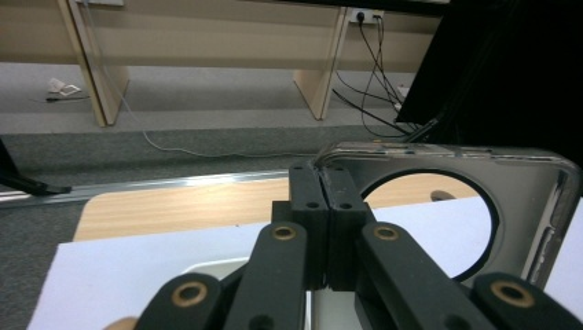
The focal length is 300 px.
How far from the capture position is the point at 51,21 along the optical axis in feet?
3.984

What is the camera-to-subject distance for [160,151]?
1.458 meters

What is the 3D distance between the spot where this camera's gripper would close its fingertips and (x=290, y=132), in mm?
1618

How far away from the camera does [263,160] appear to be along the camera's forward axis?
4.938 feet

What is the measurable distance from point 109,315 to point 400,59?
1.750 metres

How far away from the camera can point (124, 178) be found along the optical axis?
1306mm

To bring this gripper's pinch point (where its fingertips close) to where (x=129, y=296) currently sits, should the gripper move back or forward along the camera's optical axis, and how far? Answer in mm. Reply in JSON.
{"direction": "forward", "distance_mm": 189}

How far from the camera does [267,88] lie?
2099 millimetres

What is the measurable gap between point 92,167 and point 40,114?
56.4 centimetres

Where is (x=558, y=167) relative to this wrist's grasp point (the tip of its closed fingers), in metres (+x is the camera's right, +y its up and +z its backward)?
(0.096, 0.007, -0.003)

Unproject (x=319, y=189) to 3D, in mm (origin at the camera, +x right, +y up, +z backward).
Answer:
(9, -7, -92)

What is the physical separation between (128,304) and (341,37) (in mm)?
1520

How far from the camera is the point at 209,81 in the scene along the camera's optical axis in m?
2.070

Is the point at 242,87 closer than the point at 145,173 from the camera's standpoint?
No

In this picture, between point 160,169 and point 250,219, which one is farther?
point 160,169

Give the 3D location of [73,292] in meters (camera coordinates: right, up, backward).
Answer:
(-0.219, -0.128, -0.298)

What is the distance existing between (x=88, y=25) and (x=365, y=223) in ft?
5.284

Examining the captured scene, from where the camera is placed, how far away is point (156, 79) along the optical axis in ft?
6.589

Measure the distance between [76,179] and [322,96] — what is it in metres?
1.300

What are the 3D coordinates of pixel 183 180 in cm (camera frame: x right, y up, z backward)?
(-46.5, -6.7, -129.3)

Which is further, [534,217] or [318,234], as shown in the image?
[534,217]

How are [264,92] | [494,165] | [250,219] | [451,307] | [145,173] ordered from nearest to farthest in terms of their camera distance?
1. [451,307]
2. [494,165]
3. [250,219]
4. [145,173]
5. [264,92]

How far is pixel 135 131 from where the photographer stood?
5.107 ft

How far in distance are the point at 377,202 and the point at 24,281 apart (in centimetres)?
110.3

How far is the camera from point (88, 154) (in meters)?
1.388

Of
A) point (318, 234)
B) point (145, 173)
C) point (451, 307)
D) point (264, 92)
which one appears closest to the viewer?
point (451, 307)

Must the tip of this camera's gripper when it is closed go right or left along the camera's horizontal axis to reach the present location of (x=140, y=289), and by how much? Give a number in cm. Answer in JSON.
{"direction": "left", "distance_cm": 16.6}
